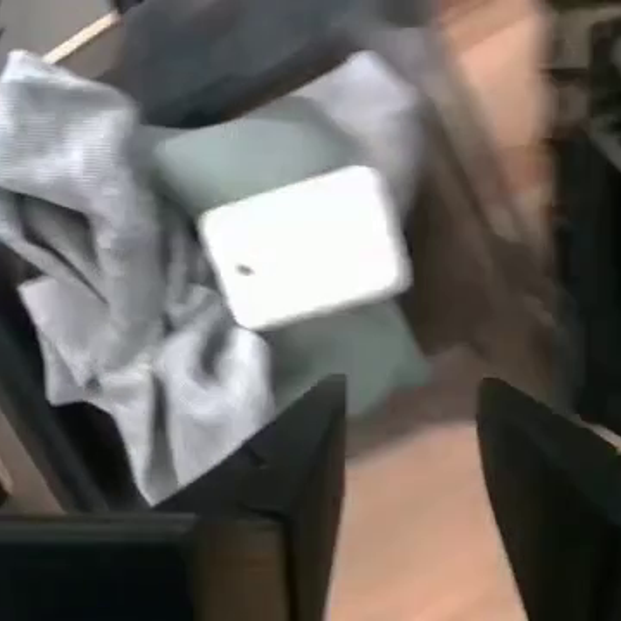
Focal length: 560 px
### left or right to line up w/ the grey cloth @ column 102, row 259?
Left

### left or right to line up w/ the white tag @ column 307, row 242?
Left

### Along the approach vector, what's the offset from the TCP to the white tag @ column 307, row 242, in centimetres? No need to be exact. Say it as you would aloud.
Five centimetres

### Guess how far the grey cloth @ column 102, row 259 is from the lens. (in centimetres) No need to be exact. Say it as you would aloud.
Fifteen centimetres

